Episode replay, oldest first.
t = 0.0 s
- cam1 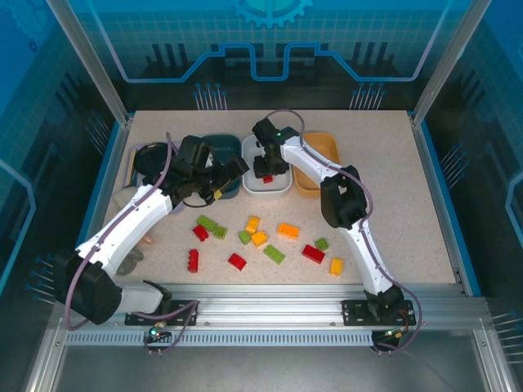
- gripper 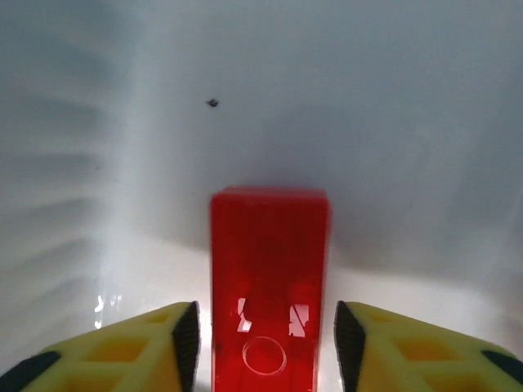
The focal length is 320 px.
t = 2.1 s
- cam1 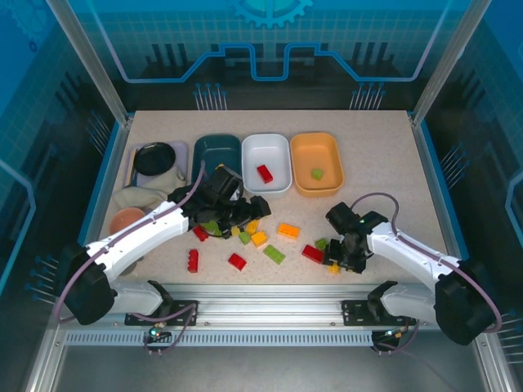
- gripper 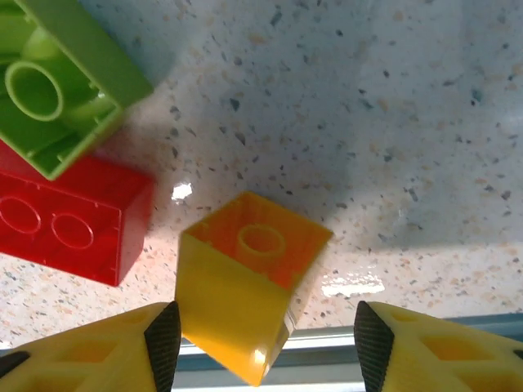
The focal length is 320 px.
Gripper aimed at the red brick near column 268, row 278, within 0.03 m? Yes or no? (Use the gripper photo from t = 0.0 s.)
Yes.
